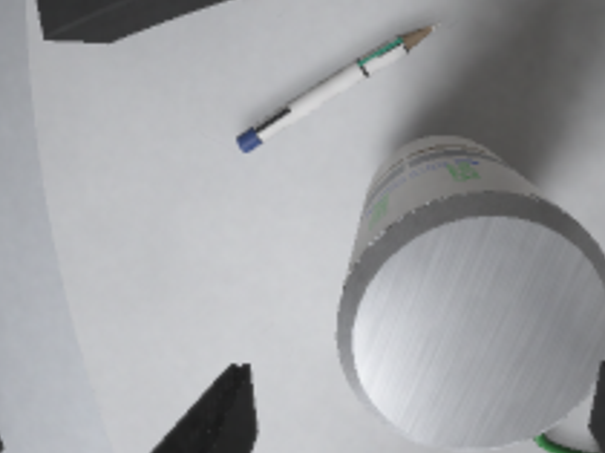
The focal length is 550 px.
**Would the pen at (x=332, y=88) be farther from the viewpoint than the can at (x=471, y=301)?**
yes

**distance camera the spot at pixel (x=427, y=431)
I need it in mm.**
119 millimetres

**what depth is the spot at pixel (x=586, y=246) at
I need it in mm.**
103 millimetres

